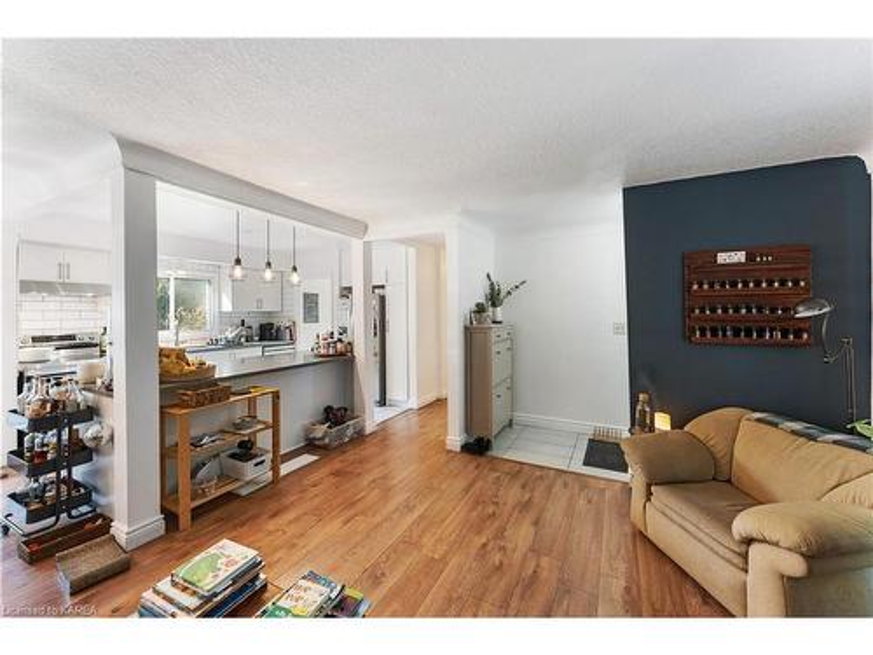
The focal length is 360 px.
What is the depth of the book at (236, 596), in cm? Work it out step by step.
Edges: (204, 617), (265, 574)
Actual size ≈ 24.8 cm
Apparent size = sqrt((265 - 204)^2 + (617 - 574)^2) = 75 px
Depth = focal length * actual size / apparent size = 360 * 24.8 / 75 = 119.0 cm
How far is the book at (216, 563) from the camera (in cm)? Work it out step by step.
Edges: (185, 588), (250, 547)
Actual size ≈ 25.8 cm
Apparent size = sqrt((250 - 185)^2 + (588 - 547)^2) = 77 px
Depth = focal length * actual size / apparent size = 360 * 25.8 / 77 = 120.6 cm
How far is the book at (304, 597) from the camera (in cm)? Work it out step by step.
Edges: (255, 615), (343, 584)
Actual size ≈ 28.9 cm
Apparent size = sqrt((343 - 255)^2 + (615 - 584)^2) = 93 px
Depth = focal length * actual size / apparent size = 360 * 28.9 / 93 = 111.9 cm
